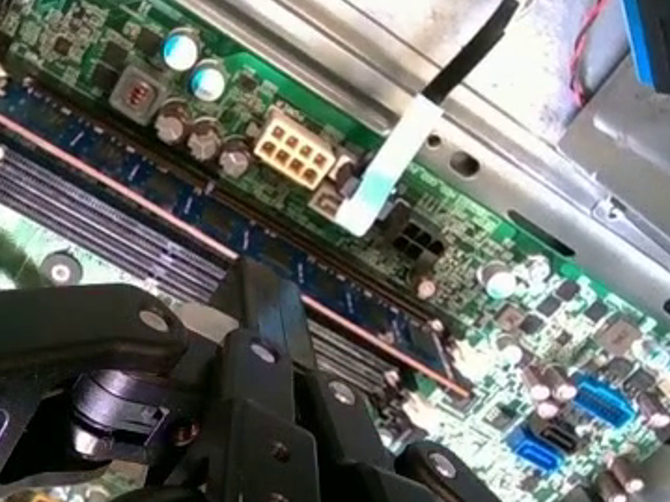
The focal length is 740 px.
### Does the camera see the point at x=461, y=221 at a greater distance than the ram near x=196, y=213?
yes

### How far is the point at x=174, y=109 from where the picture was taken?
18.1 centimeters

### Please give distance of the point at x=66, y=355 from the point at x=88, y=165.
7.9 centimeters

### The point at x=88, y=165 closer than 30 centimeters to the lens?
yes

